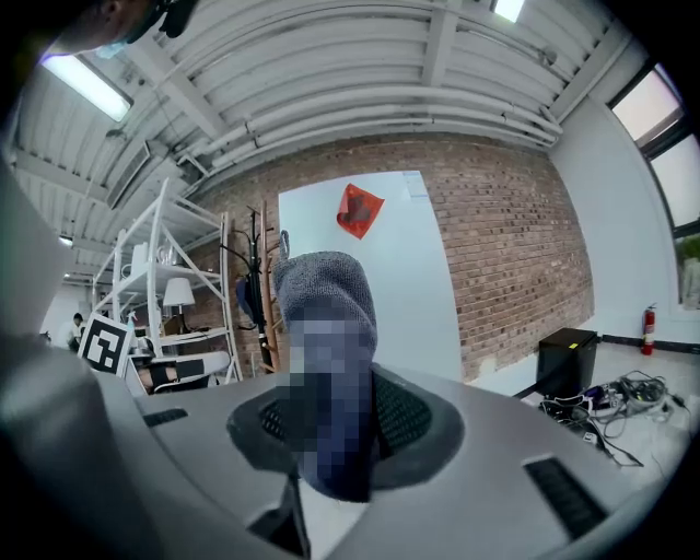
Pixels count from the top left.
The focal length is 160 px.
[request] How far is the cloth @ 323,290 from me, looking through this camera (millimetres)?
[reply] about 101mm
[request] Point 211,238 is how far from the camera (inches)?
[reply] about 48.2in
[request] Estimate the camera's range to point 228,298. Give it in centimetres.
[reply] about 110.1cm
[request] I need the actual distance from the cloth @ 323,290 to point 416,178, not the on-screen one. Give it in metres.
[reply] about 0.603m
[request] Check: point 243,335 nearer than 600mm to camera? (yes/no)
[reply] no
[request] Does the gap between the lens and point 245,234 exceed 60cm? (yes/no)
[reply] yes
